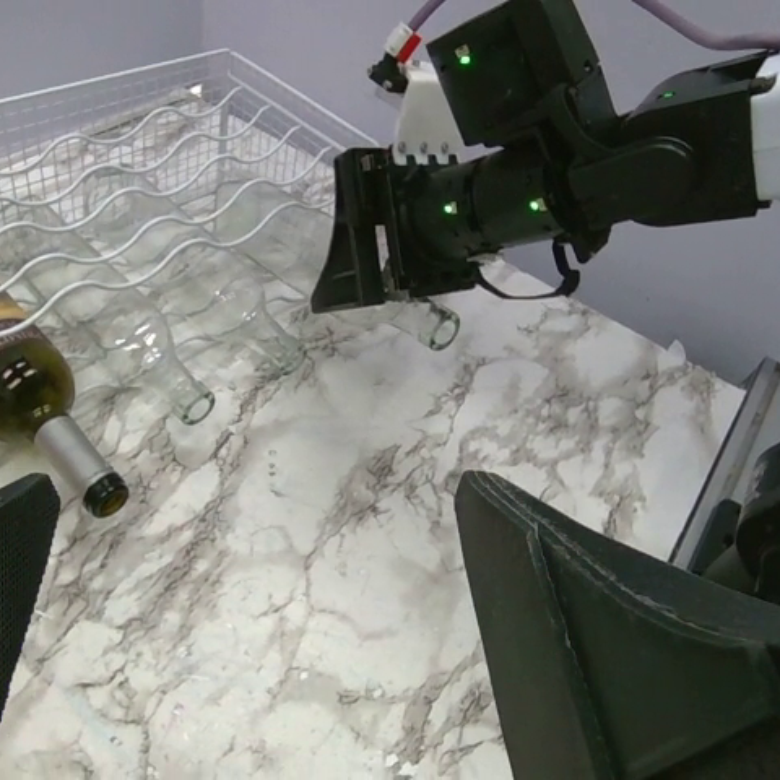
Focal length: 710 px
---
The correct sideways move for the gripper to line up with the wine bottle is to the left.
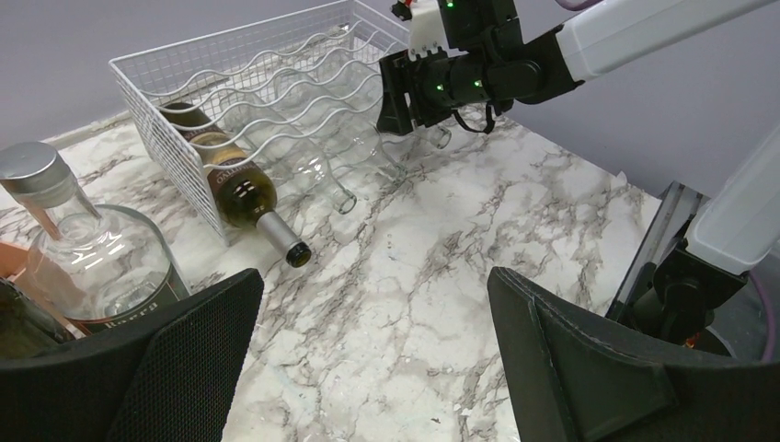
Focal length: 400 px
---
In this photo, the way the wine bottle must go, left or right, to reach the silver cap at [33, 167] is left.
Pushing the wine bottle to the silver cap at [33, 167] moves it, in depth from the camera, closer
